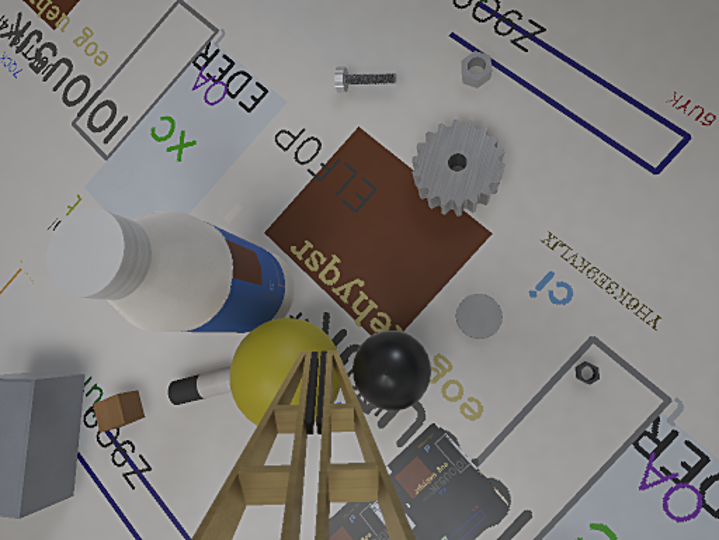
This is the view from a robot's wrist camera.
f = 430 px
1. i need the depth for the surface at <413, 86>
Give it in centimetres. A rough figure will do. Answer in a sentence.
From the lens, the surface at <413, 86> is about 26 centimetres away.
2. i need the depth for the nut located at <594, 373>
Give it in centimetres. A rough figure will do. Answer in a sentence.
From the lens, the nut located at <594, 373> is about 22 centimetres away.
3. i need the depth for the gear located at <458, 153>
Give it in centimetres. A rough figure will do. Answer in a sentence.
From the lens, the gear located at <458, 153> is about 23 centimetres away.
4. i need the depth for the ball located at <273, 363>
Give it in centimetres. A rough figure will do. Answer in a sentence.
From the lens, the ball located at <273, 363> is about 20 centimetres away.
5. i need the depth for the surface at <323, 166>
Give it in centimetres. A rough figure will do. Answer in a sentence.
From the lens, the surface at <323, 166> is about 27 centimetres away.
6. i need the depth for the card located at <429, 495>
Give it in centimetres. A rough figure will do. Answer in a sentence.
From the lens, the card located at <429, 495> is about 23 centimetres away.
